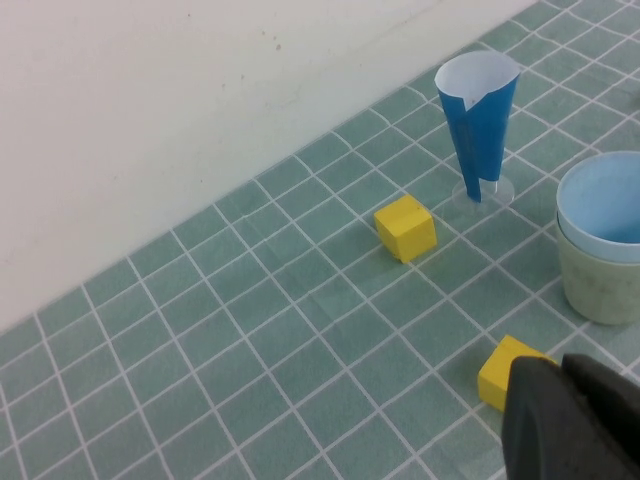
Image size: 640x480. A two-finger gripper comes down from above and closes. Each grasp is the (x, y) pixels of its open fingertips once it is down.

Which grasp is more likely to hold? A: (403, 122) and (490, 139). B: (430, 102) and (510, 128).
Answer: B

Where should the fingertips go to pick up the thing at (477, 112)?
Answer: [[424, 110], [535, 95]]

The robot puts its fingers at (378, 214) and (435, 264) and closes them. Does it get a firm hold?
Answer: Yes

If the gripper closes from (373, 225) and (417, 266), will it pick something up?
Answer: Yes

